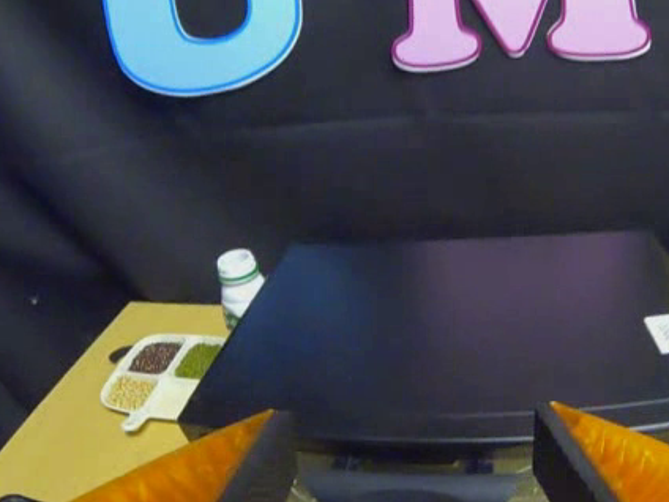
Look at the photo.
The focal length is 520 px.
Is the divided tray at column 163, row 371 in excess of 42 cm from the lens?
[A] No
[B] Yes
B
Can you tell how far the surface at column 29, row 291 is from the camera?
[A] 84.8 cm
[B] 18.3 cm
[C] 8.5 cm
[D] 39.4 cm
A
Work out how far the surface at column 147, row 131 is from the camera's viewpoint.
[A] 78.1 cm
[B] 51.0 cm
A
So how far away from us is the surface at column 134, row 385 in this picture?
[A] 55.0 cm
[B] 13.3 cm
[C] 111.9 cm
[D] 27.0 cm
A
